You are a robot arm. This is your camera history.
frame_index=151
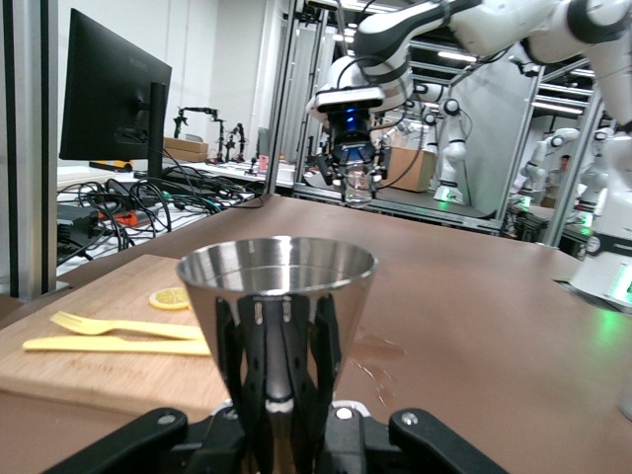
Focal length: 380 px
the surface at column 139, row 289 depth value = 49 centimetres
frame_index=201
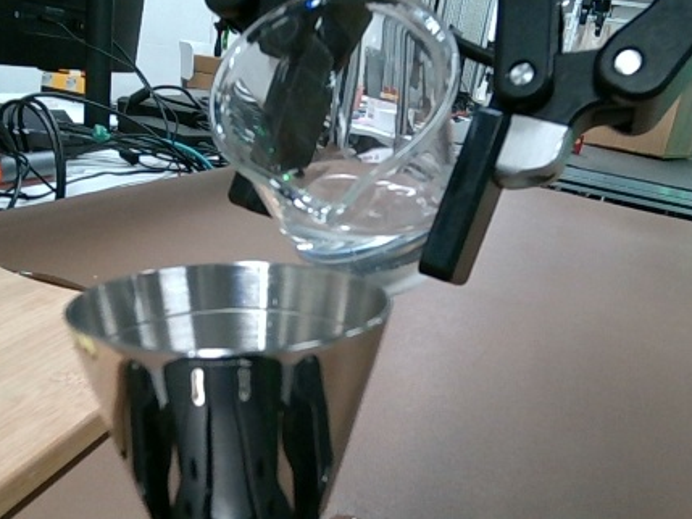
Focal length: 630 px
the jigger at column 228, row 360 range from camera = 7 centimetres
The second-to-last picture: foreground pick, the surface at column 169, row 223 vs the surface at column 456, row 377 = The surface at column 456, row 377
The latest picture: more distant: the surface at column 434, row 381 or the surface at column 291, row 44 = The surface at column 434, row 381
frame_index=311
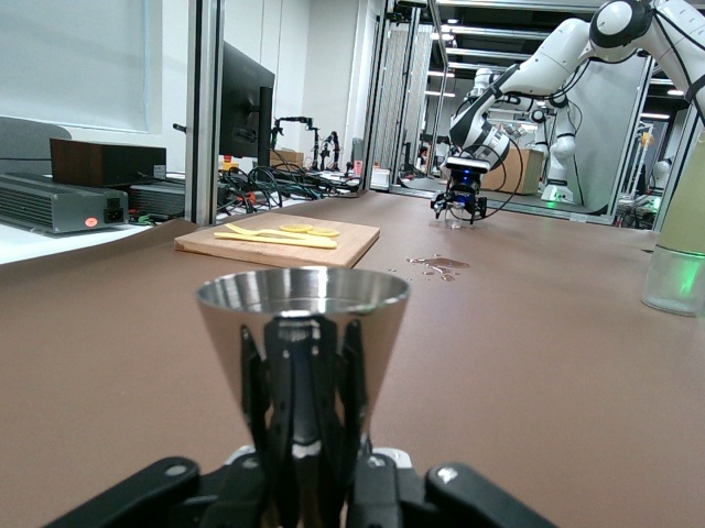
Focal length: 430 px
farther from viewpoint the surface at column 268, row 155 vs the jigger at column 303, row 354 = The surface at column 268, row 155
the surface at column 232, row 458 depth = 12 centimetres
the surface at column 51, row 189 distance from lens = 61 centimetres
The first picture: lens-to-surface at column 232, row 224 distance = 98 centimetres
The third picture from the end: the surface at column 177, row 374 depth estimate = 34 centimetres
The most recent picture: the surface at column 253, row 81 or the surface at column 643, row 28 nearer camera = The surface at column 643, row 28
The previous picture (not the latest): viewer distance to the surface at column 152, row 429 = 8 centimetres
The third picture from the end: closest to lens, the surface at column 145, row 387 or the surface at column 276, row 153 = The surface at column 145, row 387
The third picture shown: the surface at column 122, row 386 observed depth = 27 centimetres
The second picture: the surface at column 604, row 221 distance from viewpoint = 102 centimetres
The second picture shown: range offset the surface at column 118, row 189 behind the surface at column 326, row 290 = 59 centimetres
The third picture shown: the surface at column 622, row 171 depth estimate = 221 centimetres
